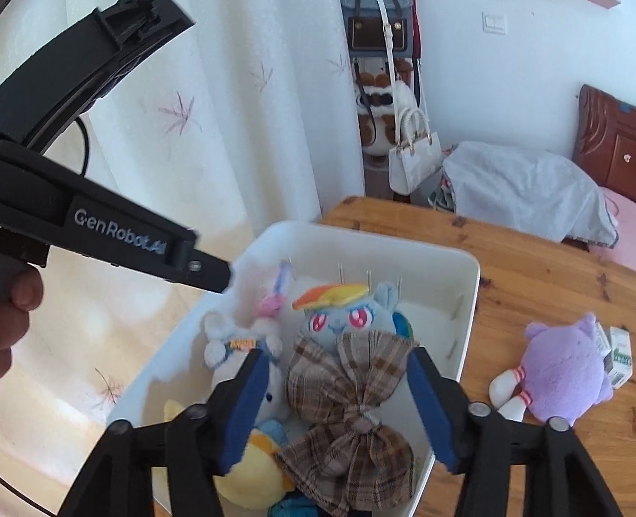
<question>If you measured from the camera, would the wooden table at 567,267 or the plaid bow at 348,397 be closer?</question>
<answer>plaid bow</answer>
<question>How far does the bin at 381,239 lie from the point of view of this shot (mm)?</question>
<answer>288</answer>
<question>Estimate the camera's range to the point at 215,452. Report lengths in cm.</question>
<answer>6</answer>
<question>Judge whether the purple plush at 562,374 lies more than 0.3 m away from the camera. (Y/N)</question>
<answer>N.</answer>
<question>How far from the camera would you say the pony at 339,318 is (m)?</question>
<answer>0.24</answer>
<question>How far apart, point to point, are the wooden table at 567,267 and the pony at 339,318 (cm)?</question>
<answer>36</answer>
